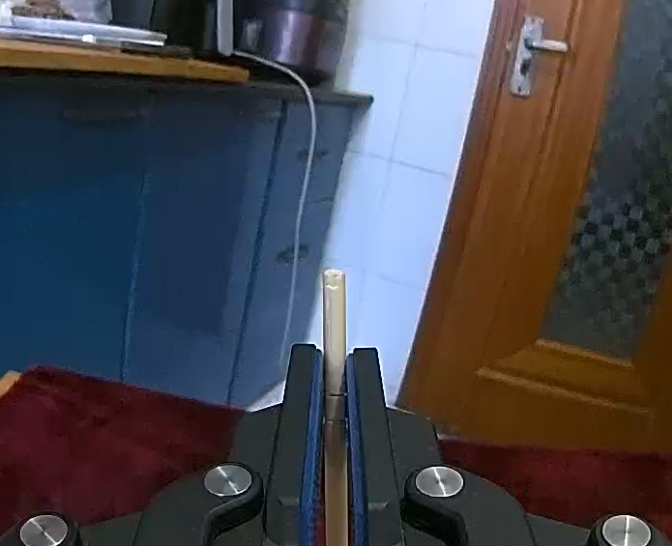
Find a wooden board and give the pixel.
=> <6, 49>
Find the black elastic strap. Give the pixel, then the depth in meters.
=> I can't tell, because I don't see any black elastic strap.
